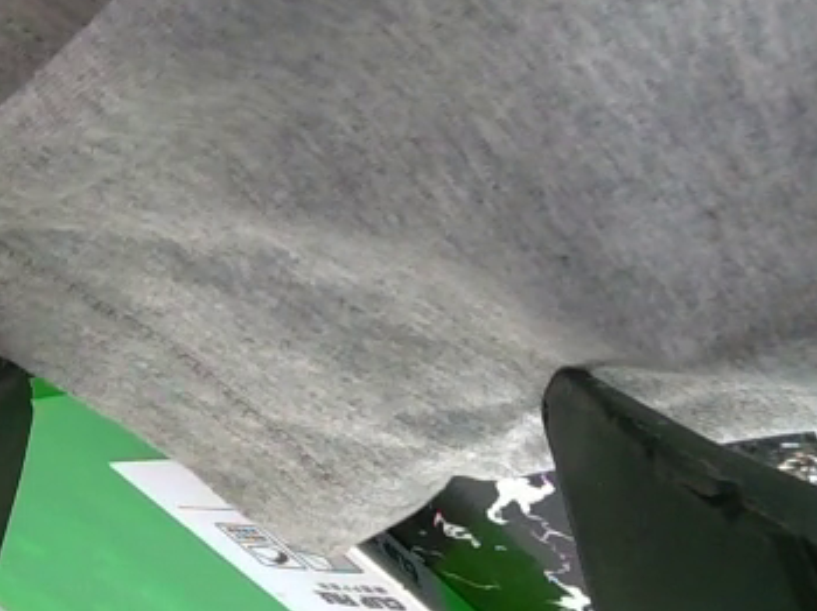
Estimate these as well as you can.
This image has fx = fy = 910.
fingertip-to-white label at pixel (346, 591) distance: 3.2 in
gap fingertips the grey t-shirt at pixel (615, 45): 3.1 in
